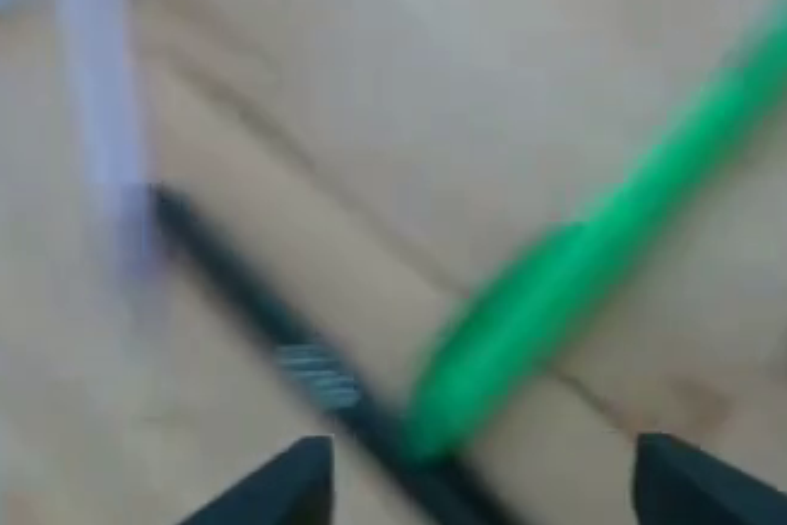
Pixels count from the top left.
alignment move for the green marker at (672, 201)?
[A] left 1.3 inches and up 1.2 inches
[B] left 1.3 inches and down 1.2 inches
[C] right 1.3 inches and down 1.2 inches
[D] right 1.3 inches and up 1.2 inches
[D] right 1.3 inches and up 1.2 inches
The green marker at (672, 201): still ahead of the fingertips after they advance 4 inches in the direction they face?
[A] No
[B] Yes
[A] No
left or right of the gripper, the black pen at (359, 434)?
[A] left
[B] right
[A] left
After going 1 inch forward, am I still short of the black pen at (359, 434)?
[A] Yes
[B] No
[A] Yes
